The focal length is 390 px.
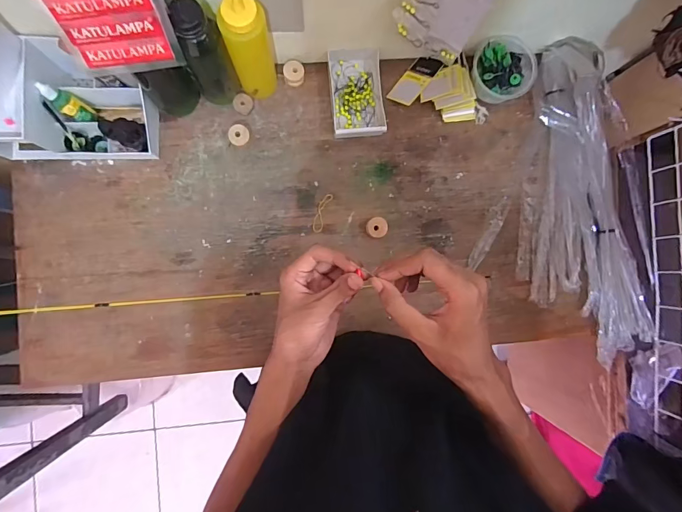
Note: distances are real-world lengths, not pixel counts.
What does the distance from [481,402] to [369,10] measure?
1.714 feet

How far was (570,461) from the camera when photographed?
4.109 ft

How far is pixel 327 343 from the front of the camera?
1.319 feet

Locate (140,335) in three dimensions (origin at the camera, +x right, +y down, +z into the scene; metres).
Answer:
(-0.320, 0.126, 0.621)

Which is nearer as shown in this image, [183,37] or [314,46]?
[183,37]

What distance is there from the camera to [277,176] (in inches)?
25.40

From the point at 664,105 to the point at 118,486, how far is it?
1.874 meters

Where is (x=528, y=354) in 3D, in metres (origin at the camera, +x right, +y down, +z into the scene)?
(0.500, 0.263, 1.038)

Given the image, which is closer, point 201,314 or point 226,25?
point 226,25

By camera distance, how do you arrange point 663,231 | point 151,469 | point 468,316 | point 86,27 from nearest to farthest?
1. point 468,316
2. point 86,27
3. point 663,231
4. point 151,469

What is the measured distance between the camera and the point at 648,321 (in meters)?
0.603

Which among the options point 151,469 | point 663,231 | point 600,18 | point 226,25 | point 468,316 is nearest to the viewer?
point 468,316

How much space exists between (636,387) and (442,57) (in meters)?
0.705

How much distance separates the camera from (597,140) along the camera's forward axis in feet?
1.986

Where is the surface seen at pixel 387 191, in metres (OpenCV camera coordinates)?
(0.078, -0.109, 0.659)

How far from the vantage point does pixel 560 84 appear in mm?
639

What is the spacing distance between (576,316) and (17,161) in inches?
36.99

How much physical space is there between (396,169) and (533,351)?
2.208 feet

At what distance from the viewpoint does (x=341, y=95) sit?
2.130ft

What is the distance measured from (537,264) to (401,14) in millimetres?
437

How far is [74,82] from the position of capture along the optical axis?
607mm

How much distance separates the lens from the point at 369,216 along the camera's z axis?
0.651 m
